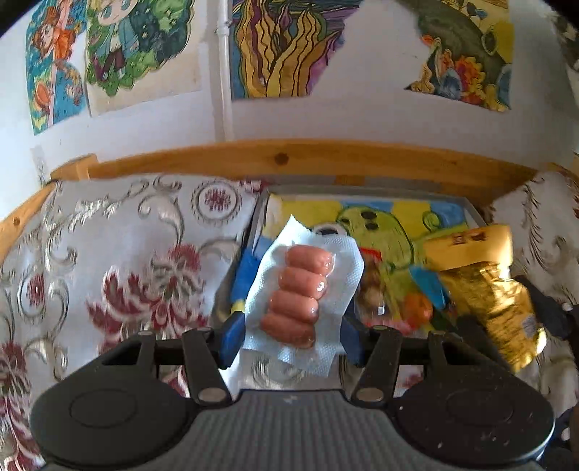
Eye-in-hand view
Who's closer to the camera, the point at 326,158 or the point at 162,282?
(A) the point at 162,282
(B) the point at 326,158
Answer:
A
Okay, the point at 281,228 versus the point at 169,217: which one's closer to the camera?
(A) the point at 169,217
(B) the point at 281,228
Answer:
A
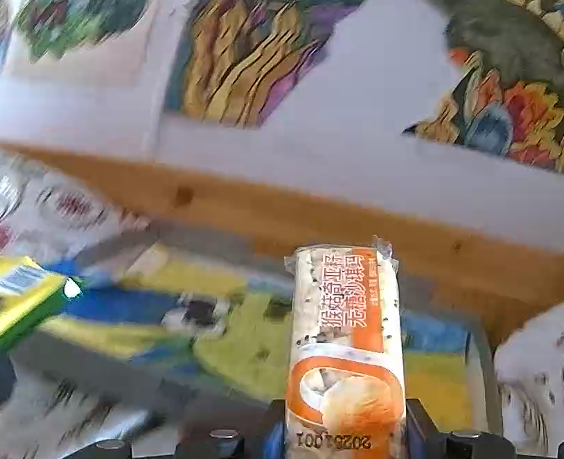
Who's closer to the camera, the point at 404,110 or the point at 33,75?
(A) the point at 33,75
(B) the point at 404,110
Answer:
B
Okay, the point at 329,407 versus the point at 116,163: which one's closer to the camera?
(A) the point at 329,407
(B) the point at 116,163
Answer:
A
